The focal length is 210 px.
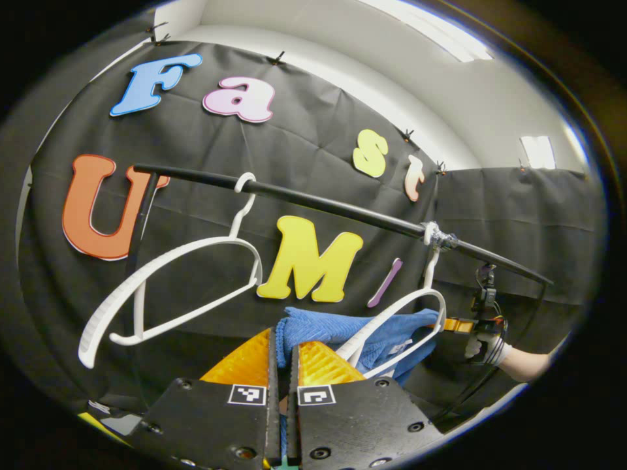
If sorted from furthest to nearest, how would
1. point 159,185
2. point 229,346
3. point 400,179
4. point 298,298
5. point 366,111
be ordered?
point 400,179 → point 366,111 → point 298,298 → point 229,346 → point 159,185

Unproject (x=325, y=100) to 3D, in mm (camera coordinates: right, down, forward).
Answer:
(67, -573, 633)

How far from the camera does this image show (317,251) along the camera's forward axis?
62.6 centimetres

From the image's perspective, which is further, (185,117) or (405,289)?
(405,289)

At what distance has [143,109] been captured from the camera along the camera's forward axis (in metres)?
0.319

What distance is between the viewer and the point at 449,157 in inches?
47.00

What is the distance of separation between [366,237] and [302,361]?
0.692m

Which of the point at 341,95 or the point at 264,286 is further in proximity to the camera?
the point at 341,95

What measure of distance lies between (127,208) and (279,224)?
16.27 inches

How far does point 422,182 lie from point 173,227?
1.104m

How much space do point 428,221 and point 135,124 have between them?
125.9 centimetres

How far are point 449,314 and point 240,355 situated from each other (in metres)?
1.245

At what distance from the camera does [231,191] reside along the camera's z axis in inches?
19.61

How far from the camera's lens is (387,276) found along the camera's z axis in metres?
0.831

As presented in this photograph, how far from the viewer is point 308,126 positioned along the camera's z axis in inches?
23.94

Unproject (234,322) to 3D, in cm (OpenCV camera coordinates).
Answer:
(-20.9, 27.1, 49.3)

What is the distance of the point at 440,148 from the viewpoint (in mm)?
1168

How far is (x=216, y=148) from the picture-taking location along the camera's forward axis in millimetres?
464

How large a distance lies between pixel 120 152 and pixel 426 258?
1.290 m

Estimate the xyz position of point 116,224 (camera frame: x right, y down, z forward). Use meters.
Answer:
(-0.480, -0.032, 0.343)

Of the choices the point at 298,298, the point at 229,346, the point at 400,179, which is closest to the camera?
the point at 229,346

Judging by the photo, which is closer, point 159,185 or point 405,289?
point 159,185

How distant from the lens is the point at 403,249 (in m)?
0.871
